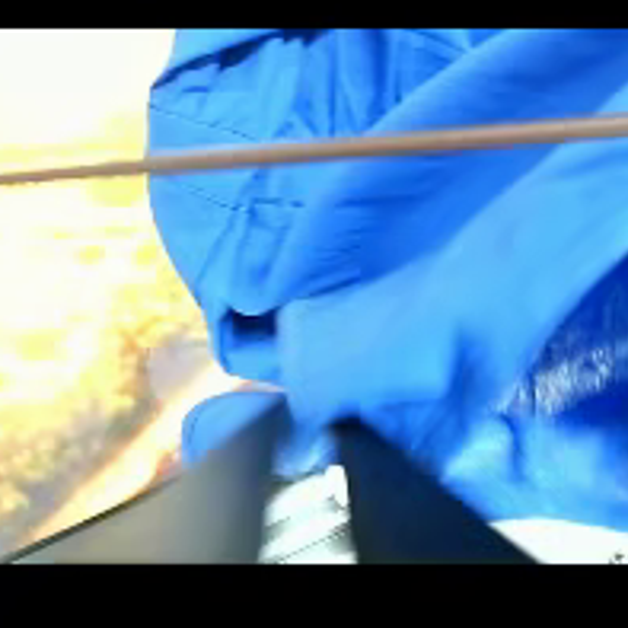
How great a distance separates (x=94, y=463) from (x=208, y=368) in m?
0.073

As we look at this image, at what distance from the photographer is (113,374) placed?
358 millimetres

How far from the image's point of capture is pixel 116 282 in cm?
34.5

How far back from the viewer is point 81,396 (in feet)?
1.171

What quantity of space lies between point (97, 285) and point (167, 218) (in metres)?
0.047

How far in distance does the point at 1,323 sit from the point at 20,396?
3.6cm

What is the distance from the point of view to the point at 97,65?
31.7cm

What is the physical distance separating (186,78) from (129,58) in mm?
26

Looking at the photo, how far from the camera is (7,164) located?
321 millimetres

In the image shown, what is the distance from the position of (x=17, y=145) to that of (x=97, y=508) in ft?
0.580

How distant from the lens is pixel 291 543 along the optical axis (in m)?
0.406

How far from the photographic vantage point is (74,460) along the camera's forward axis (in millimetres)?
364

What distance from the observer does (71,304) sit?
1.129ft

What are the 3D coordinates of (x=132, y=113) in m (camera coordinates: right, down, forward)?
(-0.078, -0.086, 0.324)

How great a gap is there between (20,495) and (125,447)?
0.178 ft

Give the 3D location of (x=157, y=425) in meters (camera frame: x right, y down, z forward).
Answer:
(-0.076, 0.054, 0.370)

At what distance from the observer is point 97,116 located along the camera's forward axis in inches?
12.69

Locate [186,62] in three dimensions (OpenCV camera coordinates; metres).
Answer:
(-0.053, -0.104, 0.314)
